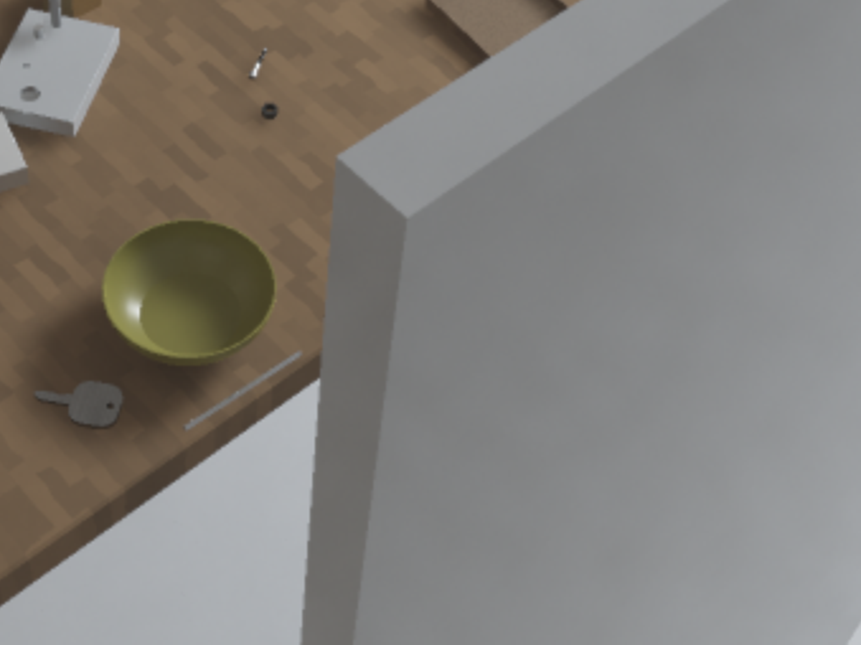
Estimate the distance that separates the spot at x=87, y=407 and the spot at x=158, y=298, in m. 0.082
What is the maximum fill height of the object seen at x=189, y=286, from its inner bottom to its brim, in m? 0.025
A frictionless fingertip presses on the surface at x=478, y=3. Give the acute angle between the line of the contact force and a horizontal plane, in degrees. 90
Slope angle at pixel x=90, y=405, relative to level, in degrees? 0
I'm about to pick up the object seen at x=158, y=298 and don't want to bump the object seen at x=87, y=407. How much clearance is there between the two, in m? 0.023
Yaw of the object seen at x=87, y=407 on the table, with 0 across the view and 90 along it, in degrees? 8
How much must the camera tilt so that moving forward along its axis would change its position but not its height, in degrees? 54
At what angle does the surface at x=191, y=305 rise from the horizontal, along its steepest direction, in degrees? 0
